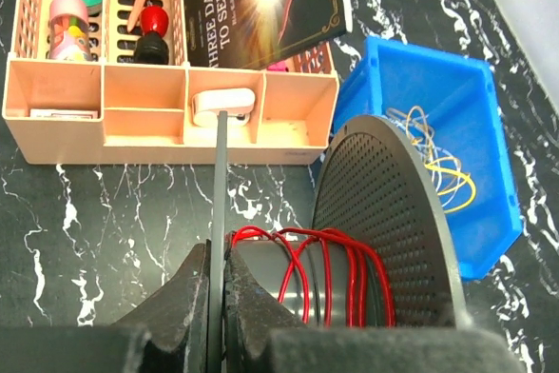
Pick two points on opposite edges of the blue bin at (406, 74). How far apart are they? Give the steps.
Actual size ≈ 23.5 cm
Edge pixels: (365, 46), (521, 224)
Size in pixels = √((521 - 365)² + (224 - 46)²) = 237 px
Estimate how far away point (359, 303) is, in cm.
15.9
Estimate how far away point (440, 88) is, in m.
0.485
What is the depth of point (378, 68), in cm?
46.3
